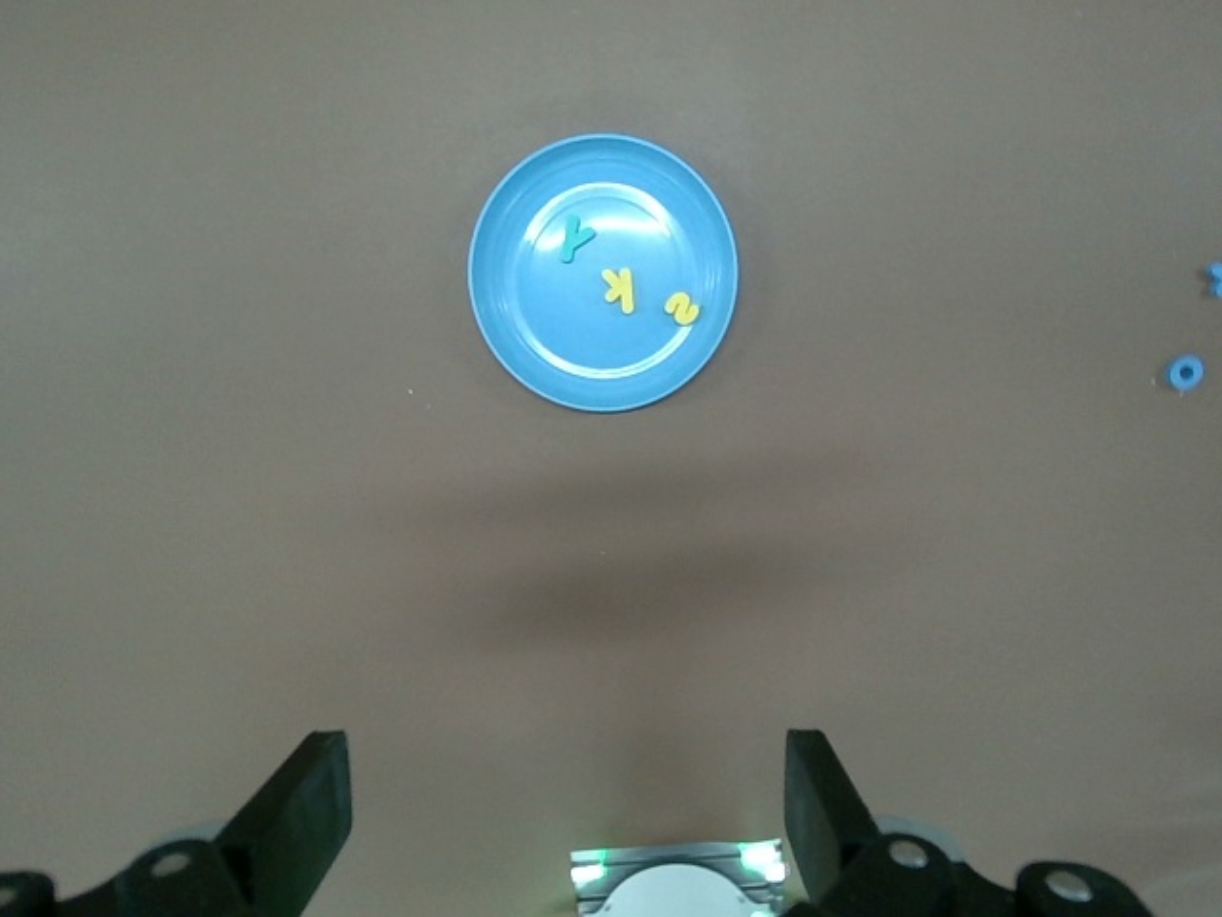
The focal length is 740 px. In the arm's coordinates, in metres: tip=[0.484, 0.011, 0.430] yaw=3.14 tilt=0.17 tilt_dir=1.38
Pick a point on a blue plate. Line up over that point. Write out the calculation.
Blue plate: at (512, 325)
Spot straight below the gripper: (620, 408)
Error right in the image ≈ -0.080 m
Error up in the image ≈ 0.063 m
Image right, in the arm's axes = (cos(yaw), sin(yaw)) = (cos(3.14), sin(3.14)) = (-1.000, 0.002)
Image up, in the arm's axes = (-sin(yaw), cos(yaw)) = (-0.002, -1.000)
Move = error right * image right + error up * image up = -0.080 * (-1.000, 0.002) + 0.063 * (-0.002, -1.000) = (0.080, -0.063) m
New position = tip + move = (0.484, 0.011) + (0.080, -0.063) = (0.564, -0.052) m
Distance to move = sqrt(0.080^2 + (-0.063)^2) = 0.102 m
Lined up to begin with (within 0.02 m)? 0.102 >= 0.02, so no
